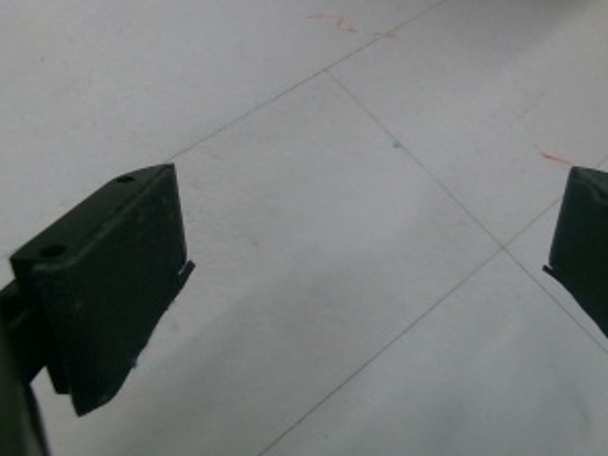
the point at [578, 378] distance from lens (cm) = 12.0
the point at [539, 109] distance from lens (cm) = 16.0
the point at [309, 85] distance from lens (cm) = 16.8
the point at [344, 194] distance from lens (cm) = 14.7
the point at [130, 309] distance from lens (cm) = 7.9
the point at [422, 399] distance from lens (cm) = 11.9
